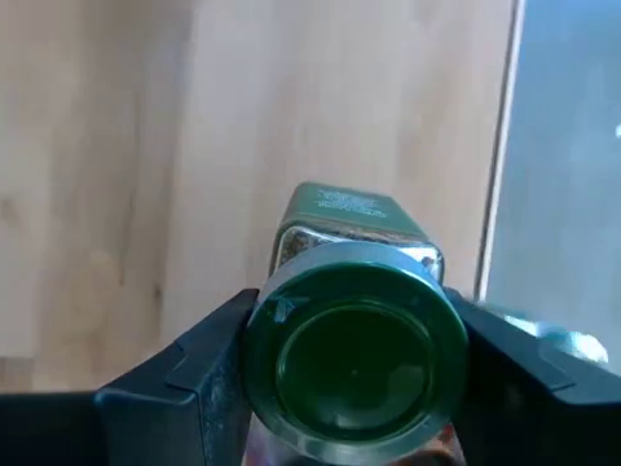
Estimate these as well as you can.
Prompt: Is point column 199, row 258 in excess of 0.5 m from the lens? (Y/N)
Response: N

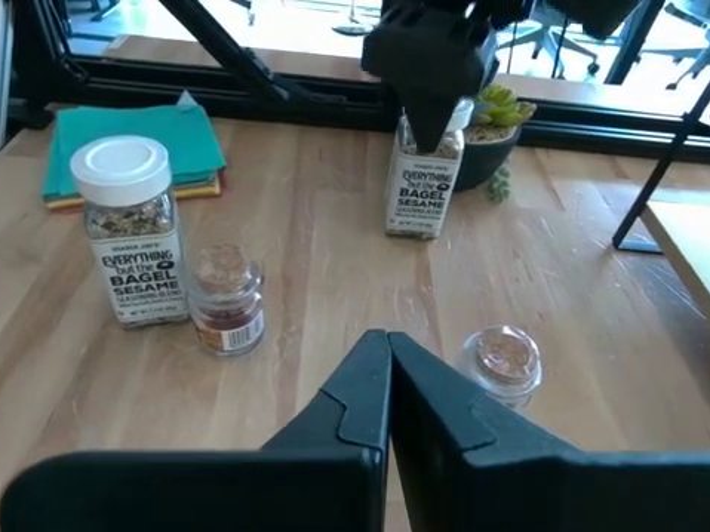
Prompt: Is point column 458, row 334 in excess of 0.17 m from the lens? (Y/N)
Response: Y

